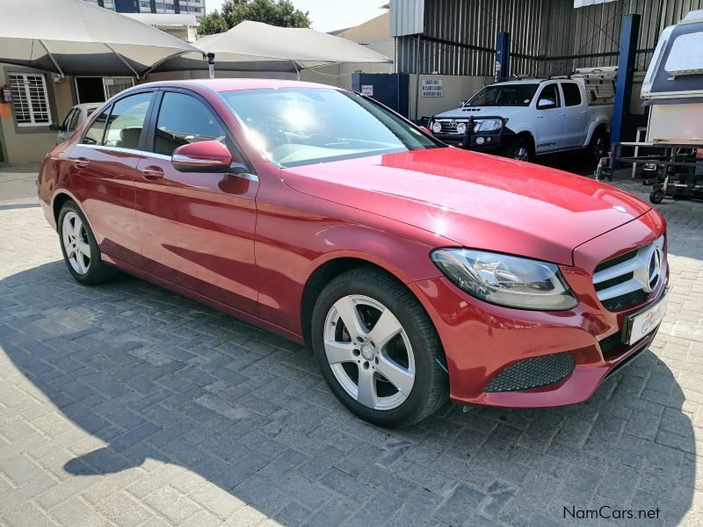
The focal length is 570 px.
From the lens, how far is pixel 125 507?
2.31 meters

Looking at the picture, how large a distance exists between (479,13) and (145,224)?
15.6 m

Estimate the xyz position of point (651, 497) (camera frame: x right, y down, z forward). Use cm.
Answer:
(120, 93, 227)

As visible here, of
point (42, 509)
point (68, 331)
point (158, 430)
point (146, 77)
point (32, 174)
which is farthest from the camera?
point (146, 77)

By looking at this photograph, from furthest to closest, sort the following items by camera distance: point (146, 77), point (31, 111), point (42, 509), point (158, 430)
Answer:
point (146, 77) → point (31, 111) → point (158, 430) → point (42, 509)

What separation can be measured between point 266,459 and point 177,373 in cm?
108

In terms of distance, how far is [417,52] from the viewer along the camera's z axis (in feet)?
48.9

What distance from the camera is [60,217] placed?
5.04 m

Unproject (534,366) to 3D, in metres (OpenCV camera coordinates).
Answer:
(0.75, 0.43, 2.35)

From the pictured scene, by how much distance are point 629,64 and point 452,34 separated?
5.94 meters

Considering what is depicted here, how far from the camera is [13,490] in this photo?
7.98ft

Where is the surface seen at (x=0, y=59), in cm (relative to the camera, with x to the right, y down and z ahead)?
(-904, -526, 1467)

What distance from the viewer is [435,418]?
2873 millimetres

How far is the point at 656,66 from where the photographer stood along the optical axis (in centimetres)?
823

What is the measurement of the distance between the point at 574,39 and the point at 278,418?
2018 centimetres

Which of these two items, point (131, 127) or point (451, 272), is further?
point (131, 127)

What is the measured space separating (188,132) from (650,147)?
7.81 metres

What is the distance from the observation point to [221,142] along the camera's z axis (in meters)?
3.32

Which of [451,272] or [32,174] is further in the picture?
[32,174]

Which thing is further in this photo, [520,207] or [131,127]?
[131,127]

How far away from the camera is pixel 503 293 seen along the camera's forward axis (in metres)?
2.29

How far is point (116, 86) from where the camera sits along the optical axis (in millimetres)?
19109

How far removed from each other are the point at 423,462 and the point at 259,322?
4.17 ft
